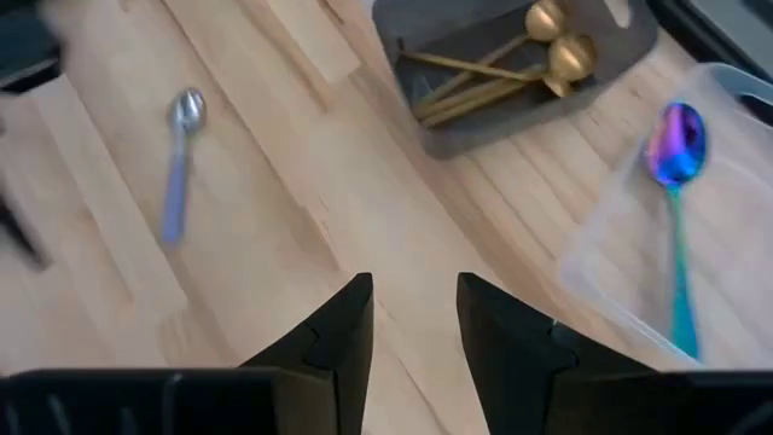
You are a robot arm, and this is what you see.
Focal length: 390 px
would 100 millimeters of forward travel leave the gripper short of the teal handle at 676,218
Yes
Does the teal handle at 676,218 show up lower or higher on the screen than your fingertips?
Higher
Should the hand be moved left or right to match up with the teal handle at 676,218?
Right
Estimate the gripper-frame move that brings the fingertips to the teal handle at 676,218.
244 millimeters right, 62 millimeters down, 221 millimeters forward
